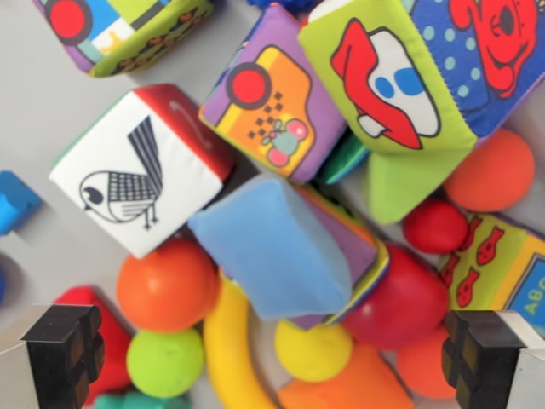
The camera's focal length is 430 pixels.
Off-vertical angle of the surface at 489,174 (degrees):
67
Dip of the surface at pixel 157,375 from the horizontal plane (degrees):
8
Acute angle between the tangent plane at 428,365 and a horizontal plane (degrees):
29
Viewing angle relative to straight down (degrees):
16
